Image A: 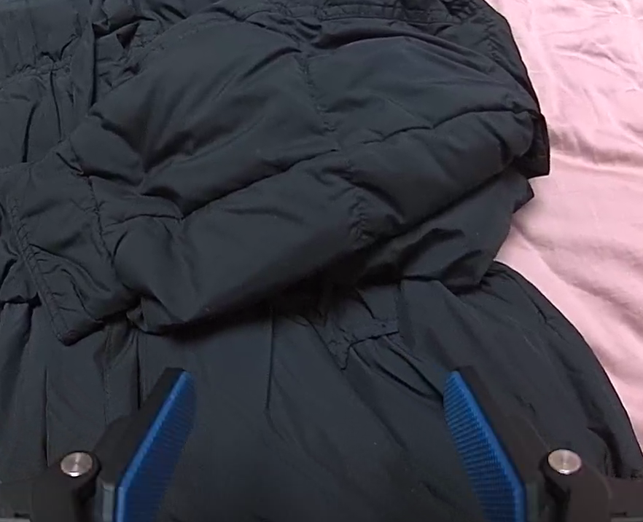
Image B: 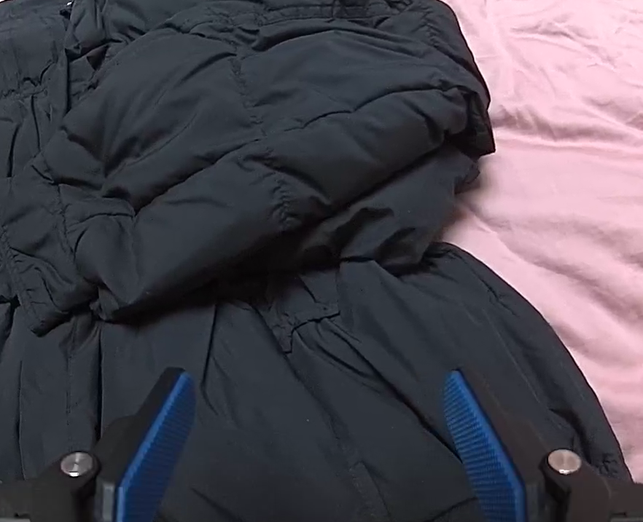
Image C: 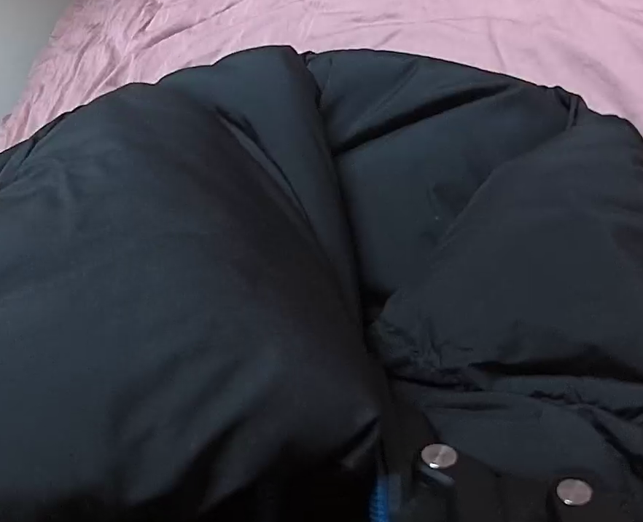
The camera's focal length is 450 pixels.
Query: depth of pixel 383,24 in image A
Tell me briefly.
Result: That's 24.0cm.
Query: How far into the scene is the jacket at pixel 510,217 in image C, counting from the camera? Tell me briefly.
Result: Estimated at 11.5cm.
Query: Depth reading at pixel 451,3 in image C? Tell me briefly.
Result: It's about 25.1cm away.
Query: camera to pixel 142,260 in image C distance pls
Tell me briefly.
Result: 8.5cm, roughly.
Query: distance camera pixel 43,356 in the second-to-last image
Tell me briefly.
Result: About 21.5cm.
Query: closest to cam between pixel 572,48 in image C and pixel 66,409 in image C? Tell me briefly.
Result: It looks like pixel 66,409 in image C is nearer.
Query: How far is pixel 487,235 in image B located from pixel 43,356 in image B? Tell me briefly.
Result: Somewhere around 27.6cm.
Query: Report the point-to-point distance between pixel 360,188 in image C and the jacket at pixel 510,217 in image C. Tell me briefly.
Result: Best guess: 5.8cm.
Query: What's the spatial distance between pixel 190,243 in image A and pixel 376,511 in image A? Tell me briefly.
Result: ~15.0cm
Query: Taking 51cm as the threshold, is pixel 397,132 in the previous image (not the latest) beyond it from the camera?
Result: No.
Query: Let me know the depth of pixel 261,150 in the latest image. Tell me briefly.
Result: 14.6cm.
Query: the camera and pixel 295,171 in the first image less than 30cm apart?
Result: Yes.
